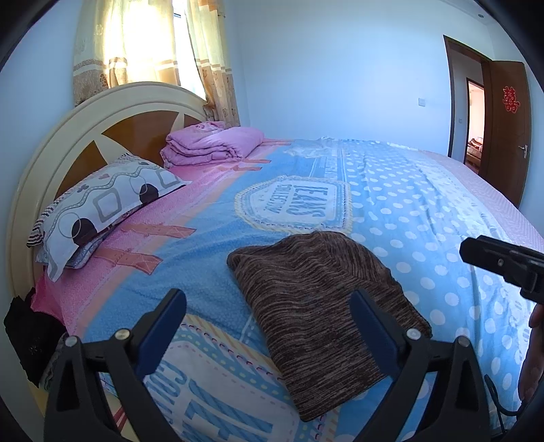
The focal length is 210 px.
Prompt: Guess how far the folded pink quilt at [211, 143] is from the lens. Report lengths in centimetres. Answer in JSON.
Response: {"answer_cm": 96.6}

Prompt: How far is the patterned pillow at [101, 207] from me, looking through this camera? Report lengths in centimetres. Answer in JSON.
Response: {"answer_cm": 43.6}

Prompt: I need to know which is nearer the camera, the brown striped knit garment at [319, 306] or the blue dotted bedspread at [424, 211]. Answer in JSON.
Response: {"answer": "brown striped knit garment"}

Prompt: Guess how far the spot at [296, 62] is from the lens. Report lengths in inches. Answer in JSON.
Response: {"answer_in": 66.9}

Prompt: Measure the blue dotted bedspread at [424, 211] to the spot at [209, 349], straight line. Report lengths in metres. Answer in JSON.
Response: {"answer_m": 0.598}

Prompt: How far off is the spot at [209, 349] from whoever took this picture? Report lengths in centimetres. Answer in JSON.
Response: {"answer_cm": 22.6}

